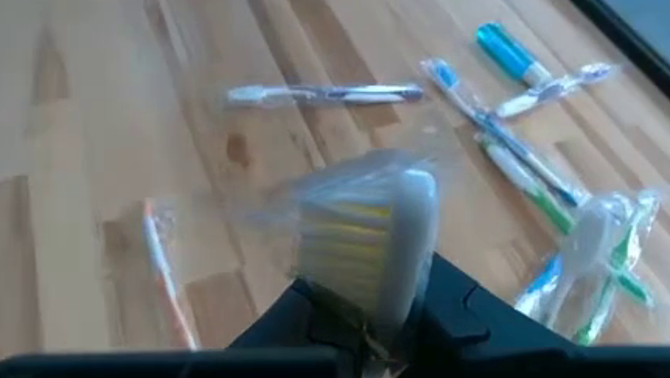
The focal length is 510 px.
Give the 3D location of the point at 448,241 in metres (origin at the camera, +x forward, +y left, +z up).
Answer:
(0.401, -0.089, -0.041)

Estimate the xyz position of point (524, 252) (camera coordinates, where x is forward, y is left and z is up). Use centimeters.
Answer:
(40.7, -15.1, -5.0)

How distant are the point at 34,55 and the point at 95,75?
0.190 ft

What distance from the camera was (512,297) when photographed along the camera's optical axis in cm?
38.3

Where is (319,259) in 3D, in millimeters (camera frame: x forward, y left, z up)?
(82, 3, -11)

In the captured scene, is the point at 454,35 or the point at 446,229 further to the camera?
the point at 454,35

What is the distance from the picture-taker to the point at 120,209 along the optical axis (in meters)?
0.364

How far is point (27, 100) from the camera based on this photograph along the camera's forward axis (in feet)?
1.312

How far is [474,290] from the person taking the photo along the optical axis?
74mm

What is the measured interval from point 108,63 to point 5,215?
16.3 cm

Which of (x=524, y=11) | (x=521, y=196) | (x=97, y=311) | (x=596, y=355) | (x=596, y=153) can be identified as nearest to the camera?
(x=596, y=355)

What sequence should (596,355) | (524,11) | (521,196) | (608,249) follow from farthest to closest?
(524,11), (521,196), (608,249), (596,355)

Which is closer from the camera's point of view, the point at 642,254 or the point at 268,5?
the point at 642,254

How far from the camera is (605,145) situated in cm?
49.5

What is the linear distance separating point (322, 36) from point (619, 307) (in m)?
0.357

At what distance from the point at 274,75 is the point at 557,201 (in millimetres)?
274

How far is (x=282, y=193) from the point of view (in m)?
0.398

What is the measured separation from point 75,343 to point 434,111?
34.9cm

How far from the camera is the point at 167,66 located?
1.473 ft

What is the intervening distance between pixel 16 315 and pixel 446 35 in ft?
1.543

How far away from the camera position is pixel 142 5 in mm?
487

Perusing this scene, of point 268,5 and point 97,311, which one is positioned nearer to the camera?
point 97,311

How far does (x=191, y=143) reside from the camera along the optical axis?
1.335 feet
